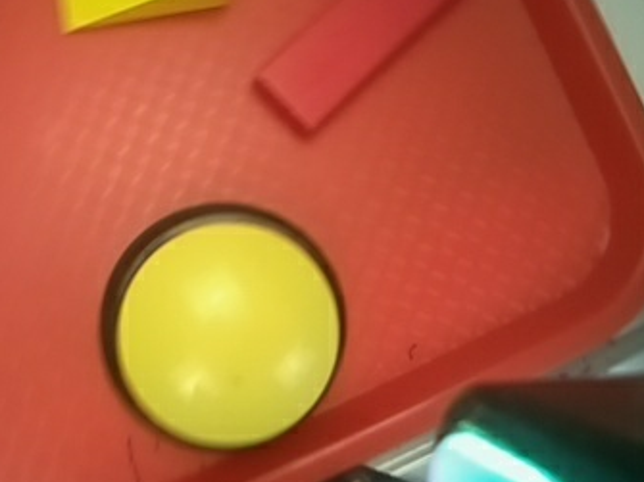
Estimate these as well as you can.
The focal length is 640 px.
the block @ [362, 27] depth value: 0.25 metres
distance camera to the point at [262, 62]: 0.25 metres
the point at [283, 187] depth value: 0.25 metres
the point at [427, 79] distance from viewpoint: 0.26 metres
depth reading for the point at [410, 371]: 0.25 metres
